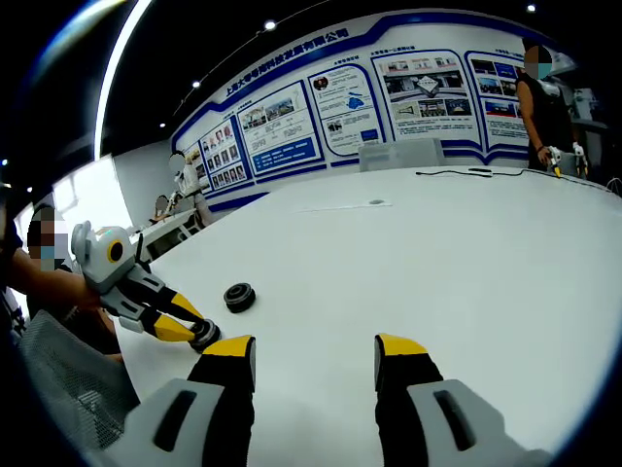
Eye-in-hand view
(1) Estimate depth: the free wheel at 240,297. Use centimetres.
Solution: ~24.0 cm
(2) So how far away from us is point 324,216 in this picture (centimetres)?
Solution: ~51.2 cm
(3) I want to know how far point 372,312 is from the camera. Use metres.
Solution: ~0.191 m
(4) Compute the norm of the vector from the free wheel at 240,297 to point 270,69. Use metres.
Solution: ~2.783 m
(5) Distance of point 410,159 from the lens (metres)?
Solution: ~0.919 m
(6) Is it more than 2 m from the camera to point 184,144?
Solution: yes
